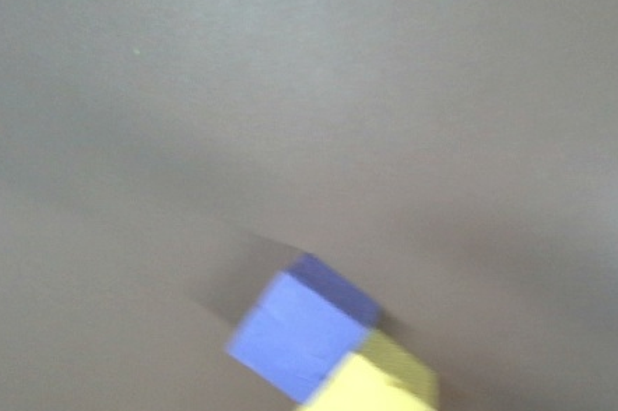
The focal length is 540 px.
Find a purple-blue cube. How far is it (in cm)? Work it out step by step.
Position in the image: (312, 316)
Endpoints: (261, 297), (342, 357)
Size in the image = sqrt((342 - 261)^2 + (357 - 297)^2) = 101 px
Real size ≈ 5.8 cm
Depth = focal length * real size / size in the image = 540 * 5.8 / 101 = 31.0 cm
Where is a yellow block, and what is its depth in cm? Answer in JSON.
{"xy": [378, 400], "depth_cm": 31.9}
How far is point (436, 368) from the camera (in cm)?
37.4
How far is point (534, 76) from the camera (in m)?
0.323
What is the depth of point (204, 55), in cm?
33.1
